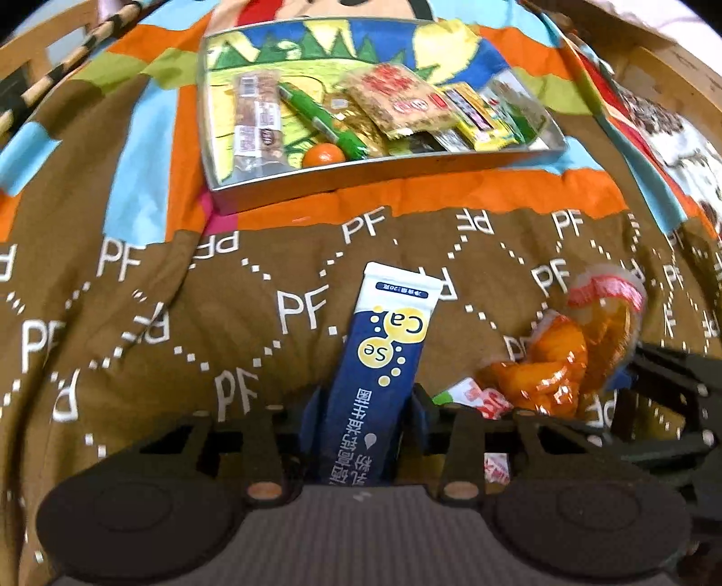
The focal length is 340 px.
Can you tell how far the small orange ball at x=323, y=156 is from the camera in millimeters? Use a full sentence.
As far as I can tell, the small orange ball at x=323, y=156 is 224 mm from the camera.
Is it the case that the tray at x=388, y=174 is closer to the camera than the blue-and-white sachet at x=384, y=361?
No
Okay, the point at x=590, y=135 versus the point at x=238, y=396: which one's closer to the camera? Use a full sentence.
From the camera's viewpoint, the closer of the point at x=590, y=135 and the point at x=238, y=396 is the point at x=238, y=396.
